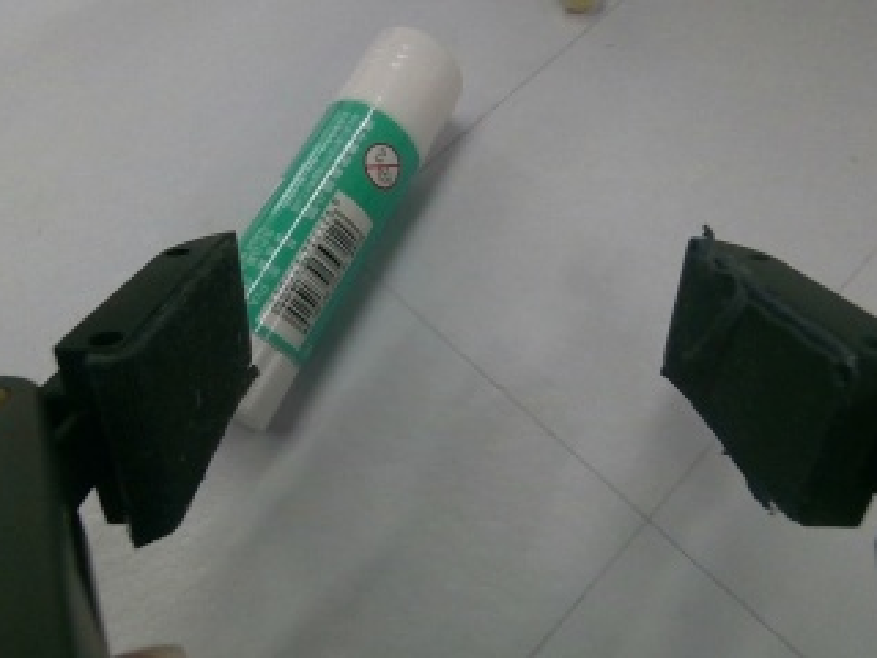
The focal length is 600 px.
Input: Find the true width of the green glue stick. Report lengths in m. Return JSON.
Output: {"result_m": 0.023}
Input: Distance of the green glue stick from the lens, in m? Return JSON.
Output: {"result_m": 0.123}
